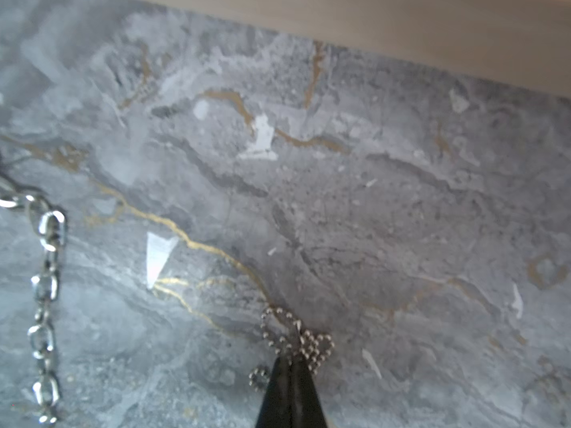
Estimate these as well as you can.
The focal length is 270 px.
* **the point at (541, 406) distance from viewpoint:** 101 millimeters
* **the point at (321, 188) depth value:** 86 millimeters
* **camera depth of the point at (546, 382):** 99 millimeters
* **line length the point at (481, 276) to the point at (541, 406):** 60 millimeters
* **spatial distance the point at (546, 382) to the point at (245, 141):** 139 millimeters
